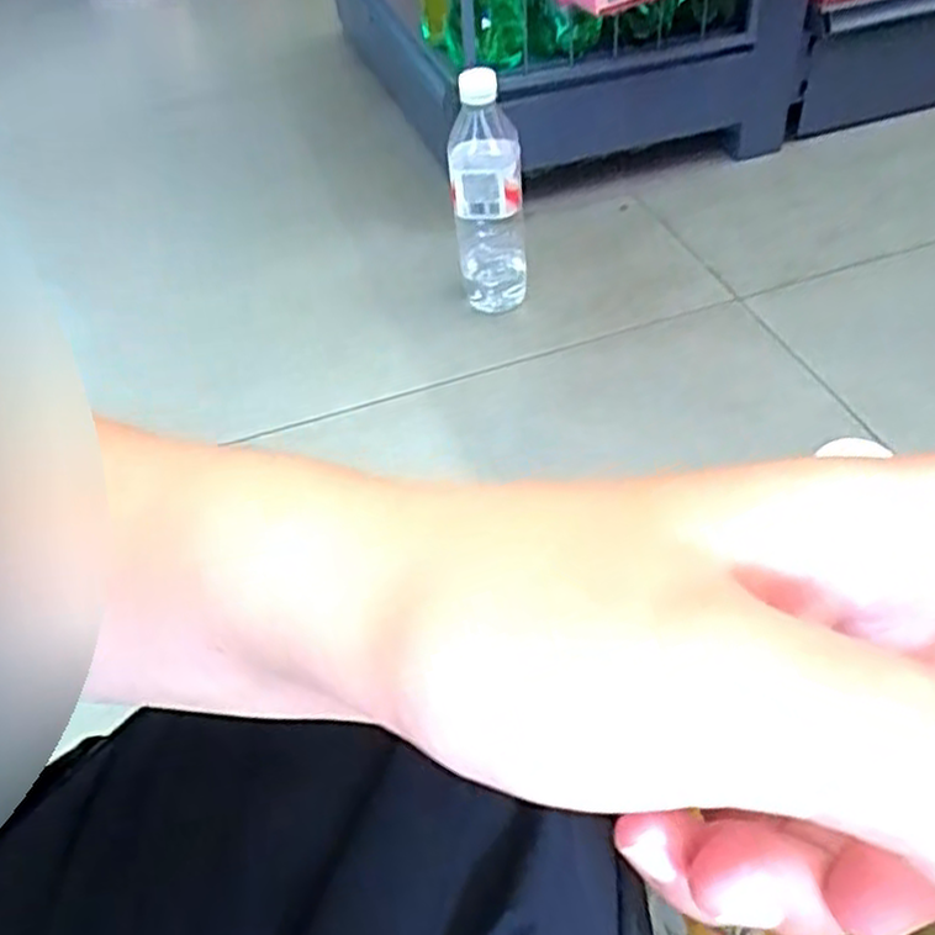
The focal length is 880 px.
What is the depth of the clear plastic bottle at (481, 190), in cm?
86.4
